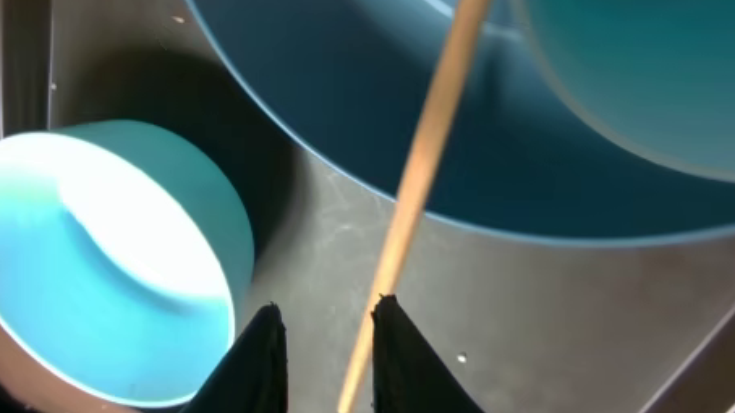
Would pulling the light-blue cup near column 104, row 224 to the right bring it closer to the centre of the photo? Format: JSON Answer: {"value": "yes"}
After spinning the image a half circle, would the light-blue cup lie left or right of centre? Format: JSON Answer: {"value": "right"}
